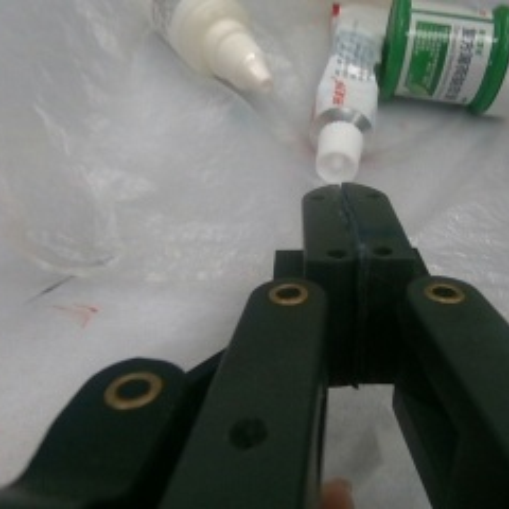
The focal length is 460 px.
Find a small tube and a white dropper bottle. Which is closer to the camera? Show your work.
Small tube: at (344, 107), depth: about 16.0 cm
White dropper bottle: at (202, 26), depth: about 18.6 cm
Comparison: 16.0 < 18.6
Closer to the camera: small tube
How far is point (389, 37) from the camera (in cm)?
18.0
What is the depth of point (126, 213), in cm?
14.1
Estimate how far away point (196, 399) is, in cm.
6.6
